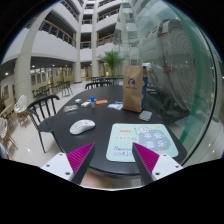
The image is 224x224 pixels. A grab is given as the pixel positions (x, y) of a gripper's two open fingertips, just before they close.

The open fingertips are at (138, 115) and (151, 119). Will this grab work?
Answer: Yes

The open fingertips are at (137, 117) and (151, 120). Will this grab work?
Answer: Yes

